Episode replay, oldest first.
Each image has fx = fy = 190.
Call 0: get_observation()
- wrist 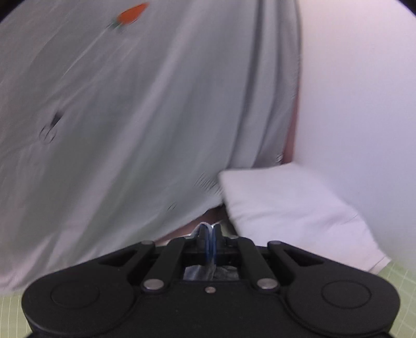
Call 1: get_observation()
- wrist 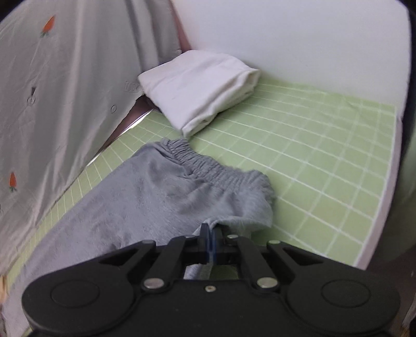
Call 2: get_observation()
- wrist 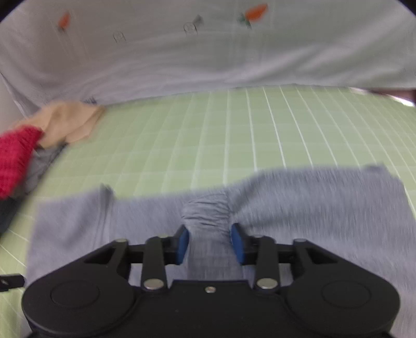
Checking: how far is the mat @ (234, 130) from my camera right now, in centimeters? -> 28.9 cm
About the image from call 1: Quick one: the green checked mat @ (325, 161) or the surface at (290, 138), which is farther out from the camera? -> the surface at (290, 138)
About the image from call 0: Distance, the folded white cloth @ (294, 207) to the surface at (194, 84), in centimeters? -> 28.2 cm
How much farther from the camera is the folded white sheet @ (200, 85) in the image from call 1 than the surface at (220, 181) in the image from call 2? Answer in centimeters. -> 17.0 cm
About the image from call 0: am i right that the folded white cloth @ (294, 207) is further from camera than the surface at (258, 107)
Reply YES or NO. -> NO
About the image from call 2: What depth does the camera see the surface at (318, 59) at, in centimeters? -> 32.2 cm
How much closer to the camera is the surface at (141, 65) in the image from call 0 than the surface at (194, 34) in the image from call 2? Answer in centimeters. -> 8.4 cm
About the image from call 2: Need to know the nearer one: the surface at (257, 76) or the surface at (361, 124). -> the surface at (361, 124)
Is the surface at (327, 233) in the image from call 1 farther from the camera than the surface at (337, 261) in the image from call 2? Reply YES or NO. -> YES
